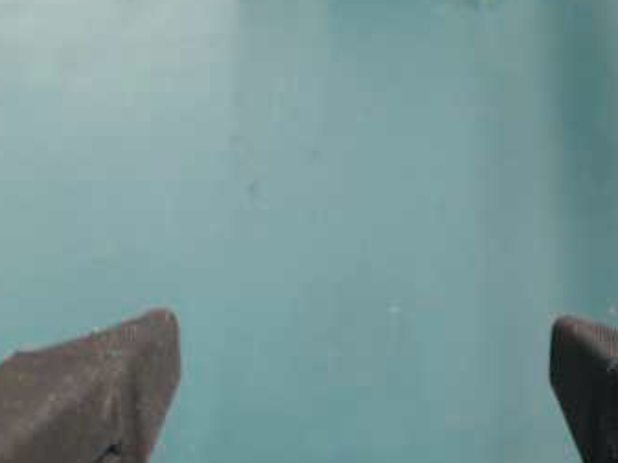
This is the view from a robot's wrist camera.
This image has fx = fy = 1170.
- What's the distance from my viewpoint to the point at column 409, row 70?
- 29.3 cm.
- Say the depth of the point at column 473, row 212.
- 27.5 cm.
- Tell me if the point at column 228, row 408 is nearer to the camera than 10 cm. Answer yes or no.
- No.
